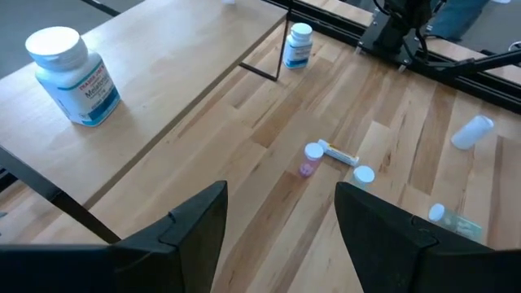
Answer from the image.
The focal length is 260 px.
Between the pink vial and the white bottle seen at (73, 76), the greater distance from the camera belongs to the pink vial.
The white bottle seen at (73, 76) is approximately 2 inches in width.
The range from the camera to the round cap seen at (364, 173) is 14 inches.
